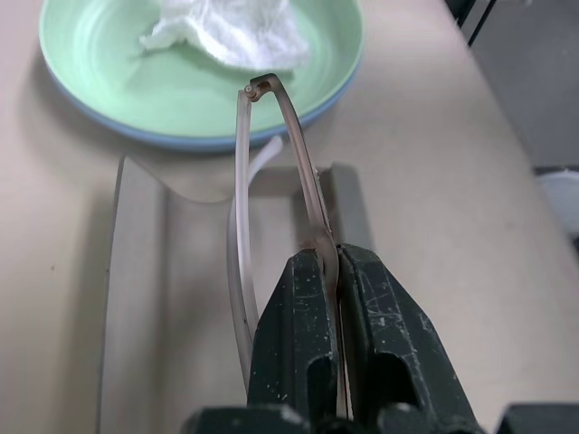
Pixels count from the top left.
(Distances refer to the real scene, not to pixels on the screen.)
[request] Measure how far pixel [275, 222] and pixel [131, 363] are from each other. Answer in a sentence.
[reply] That's roughly 85 mm.
[request] Give an estimate of the distance between pixel [463, 212] and pixel [488, 94]. Tell me briefly.
[reply] Best guess: 99 mm.
[request] Of pixel [131, 363] and pixel [463, 212], which lies nearer to the camera? Answer in a sentence.
[reply] Pixel [131, 363] sits closer.
[request] So which is further, pixel [266, 204] or pixel [488, 94]? Answer in a sentence.
[reply] Pixel [488, 94] is farther.
[request] what is distance of pixel [275, 222] to the camera
Answer in a sentence.
[reply] It's 174 mm away.
